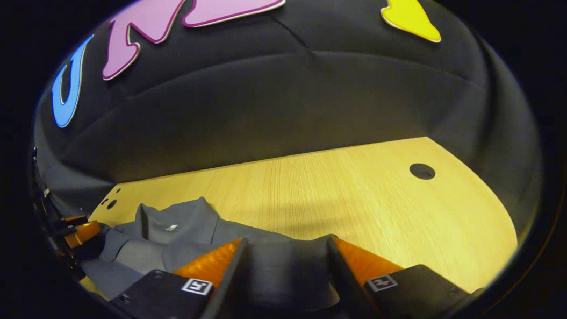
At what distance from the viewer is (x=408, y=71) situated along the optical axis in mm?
217

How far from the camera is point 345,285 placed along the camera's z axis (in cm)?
6.9

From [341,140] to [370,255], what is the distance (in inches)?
11.11

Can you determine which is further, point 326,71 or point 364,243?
point 326,71

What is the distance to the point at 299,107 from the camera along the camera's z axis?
0.28 meters

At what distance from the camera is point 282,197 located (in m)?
0.26

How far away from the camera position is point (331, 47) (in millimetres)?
202

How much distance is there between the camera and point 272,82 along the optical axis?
0.804 feet

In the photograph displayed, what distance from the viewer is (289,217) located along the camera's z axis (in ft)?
0.74

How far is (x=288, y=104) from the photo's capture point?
278mm

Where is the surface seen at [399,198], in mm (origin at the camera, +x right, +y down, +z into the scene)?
(168, 62, 203)

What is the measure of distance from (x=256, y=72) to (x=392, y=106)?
263mm

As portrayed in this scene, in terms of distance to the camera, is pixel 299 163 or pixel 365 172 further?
pixel 299 163

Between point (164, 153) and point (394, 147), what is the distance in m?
0.52

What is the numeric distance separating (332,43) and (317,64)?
0.156ft

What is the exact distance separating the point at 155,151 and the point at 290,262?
0.38 m

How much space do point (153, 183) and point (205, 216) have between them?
0.921ft

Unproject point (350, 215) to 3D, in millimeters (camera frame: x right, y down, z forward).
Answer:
(89, 82, 203)

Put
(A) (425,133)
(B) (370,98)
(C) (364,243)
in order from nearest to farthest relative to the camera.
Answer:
(C) (364,243) < (B) (370,98) < (A) (425,133)

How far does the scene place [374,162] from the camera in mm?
291

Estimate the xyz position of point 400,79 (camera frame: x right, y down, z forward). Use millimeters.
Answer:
(218, -174, 233)

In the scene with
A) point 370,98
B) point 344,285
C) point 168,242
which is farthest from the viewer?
point 370,98

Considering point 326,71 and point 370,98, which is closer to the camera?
point 326,71
